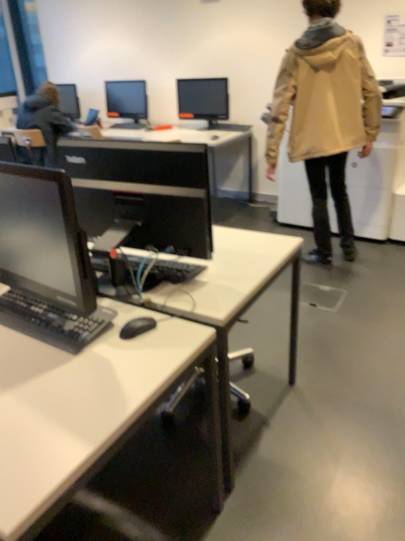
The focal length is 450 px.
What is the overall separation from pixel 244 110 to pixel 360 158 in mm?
1513

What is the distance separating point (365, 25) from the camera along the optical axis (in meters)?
3.76

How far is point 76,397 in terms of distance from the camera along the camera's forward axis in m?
1.05

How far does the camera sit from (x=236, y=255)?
171 cm

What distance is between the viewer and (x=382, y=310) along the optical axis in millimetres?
2693

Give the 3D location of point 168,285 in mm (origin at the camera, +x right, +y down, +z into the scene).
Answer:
(-111, 70, 1534)

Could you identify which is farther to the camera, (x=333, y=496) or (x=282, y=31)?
(x=282, y=31)

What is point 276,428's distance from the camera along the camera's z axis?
1894 millimetres

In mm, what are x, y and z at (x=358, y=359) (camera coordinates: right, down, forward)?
(789, 475, 2285)

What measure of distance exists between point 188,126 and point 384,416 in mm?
3385

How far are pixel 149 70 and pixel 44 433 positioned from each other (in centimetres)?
450

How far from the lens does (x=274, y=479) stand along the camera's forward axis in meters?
1.67

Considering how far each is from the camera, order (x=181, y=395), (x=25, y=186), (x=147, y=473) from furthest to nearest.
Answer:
(x=181, y=395) → (x=147, y=473) → (x=25, y=186)

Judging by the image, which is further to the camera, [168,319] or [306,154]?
[306,154]

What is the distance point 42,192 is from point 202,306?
22.3 inches

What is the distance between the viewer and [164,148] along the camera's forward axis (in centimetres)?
142

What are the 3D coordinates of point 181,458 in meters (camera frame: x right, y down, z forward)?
(-0.08, 0.75, 1.76)

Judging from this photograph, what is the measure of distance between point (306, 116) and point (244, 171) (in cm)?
202

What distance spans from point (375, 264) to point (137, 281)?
88.3 inches

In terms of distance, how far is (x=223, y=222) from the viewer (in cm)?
432

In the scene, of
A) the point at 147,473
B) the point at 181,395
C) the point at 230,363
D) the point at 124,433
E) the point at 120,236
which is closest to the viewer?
the point at 124,433

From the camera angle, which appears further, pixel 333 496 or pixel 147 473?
pixel 147 473

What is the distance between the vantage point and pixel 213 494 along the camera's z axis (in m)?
1.60
